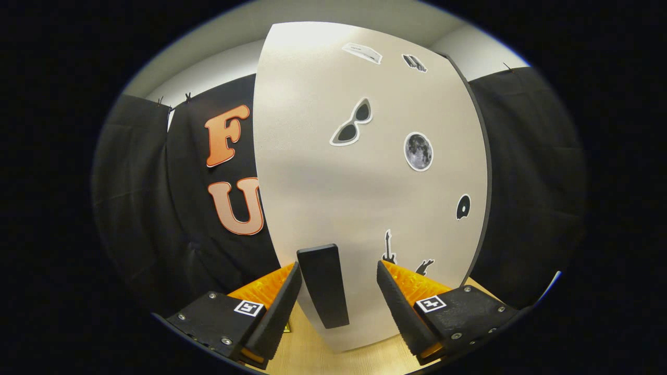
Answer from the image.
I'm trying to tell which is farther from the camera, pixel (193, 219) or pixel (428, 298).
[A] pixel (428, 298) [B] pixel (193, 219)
B
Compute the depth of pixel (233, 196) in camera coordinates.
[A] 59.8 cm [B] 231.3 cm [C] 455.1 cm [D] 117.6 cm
A
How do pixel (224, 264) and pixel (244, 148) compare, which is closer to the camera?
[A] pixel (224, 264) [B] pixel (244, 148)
B
